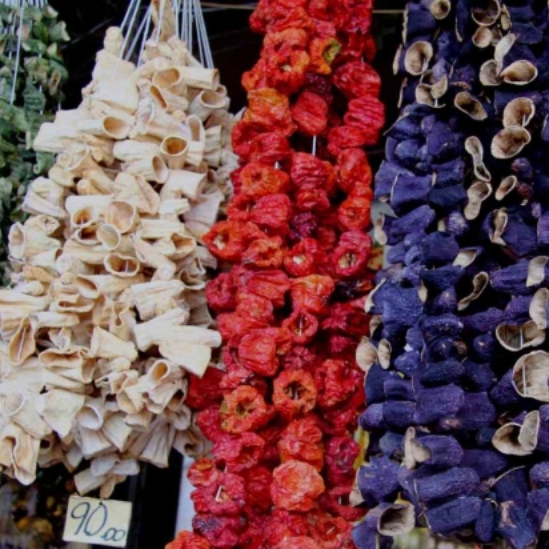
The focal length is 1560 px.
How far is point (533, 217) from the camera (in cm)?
149.3
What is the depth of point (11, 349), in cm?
170.2
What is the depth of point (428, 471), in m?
1.418
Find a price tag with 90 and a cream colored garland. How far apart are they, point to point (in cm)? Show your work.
Price tag with 90: at (97, 521), depth ≈ 176.5 cm
Cream colored garland: at (112, 276), depth ≈ 172.7 cm
Difference across the image ≈ 27.8 cm
Depth difference = 176.5 − 172.7 = 3.8 cm
Distance = √(difference across the image² + depth difference²) = √(27.8² + 3.8²) = 28.1 cm
